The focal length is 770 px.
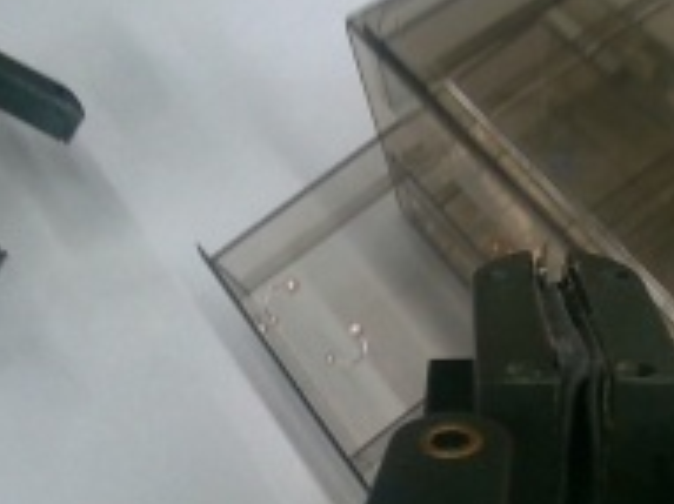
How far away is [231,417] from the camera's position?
282 millimetres

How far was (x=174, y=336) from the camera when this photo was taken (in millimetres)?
302

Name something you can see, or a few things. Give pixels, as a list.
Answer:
- thin metal chain (555, 259)

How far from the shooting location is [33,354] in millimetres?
313

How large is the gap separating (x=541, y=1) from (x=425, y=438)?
19.2 centimetres

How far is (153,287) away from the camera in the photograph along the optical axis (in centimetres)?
31.4

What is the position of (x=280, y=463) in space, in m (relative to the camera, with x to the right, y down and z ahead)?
(-0.018, 0.073, 0.270)

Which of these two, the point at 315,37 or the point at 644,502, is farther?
the point at 315,37

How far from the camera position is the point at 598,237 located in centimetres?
16.8

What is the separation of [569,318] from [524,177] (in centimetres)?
8.7

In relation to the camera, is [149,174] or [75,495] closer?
[75,495]

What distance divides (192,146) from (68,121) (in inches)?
2.08

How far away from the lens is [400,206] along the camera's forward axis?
0.964 feet

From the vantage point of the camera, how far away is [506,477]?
6.5cm

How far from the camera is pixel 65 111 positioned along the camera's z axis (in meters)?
0.30

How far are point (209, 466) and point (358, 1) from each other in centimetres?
21.4

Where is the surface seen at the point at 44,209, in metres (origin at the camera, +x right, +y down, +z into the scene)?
(-0.117, -0.017, 0.344)

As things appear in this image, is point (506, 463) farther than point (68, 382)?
No
